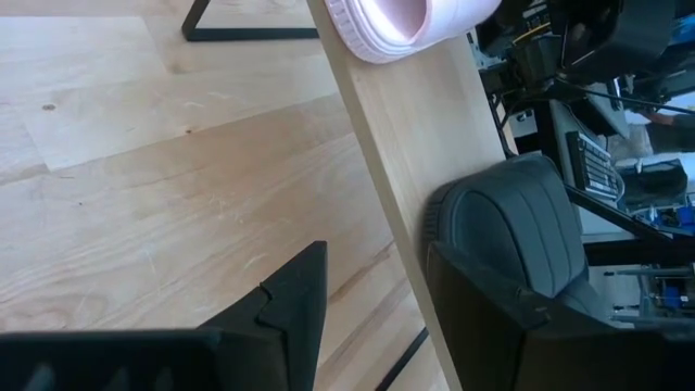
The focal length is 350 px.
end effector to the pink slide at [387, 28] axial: 11.7 centimeters
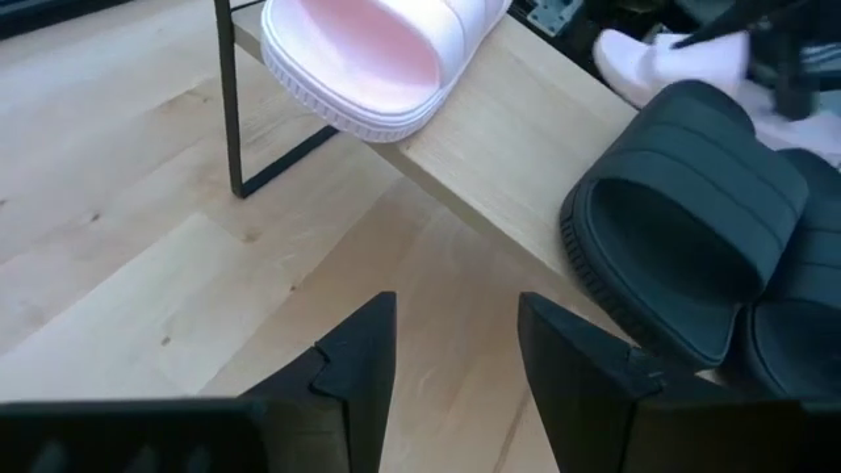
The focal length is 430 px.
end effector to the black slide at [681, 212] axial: 9.4 centimeters
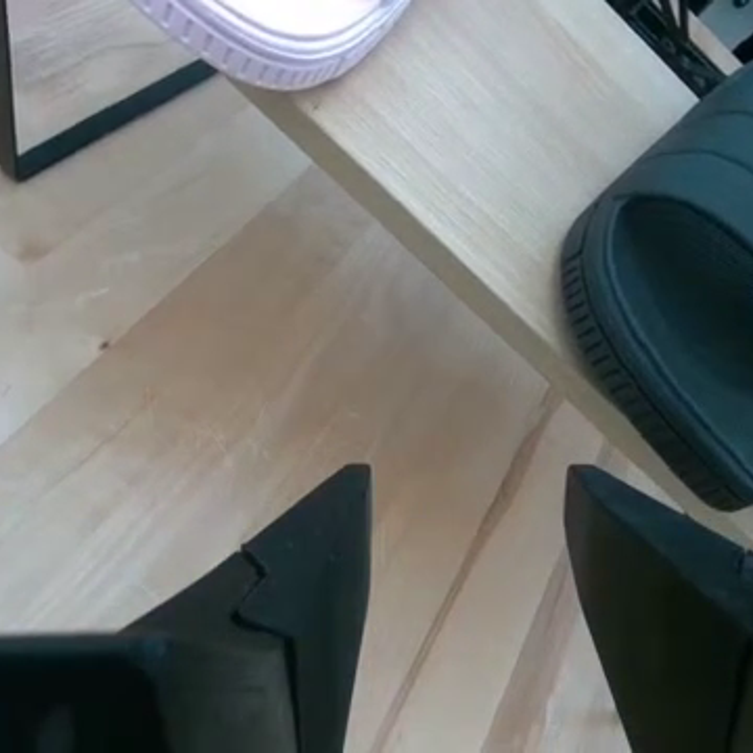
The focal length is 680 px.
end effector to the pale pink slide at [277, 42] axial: 9.7 centimeters
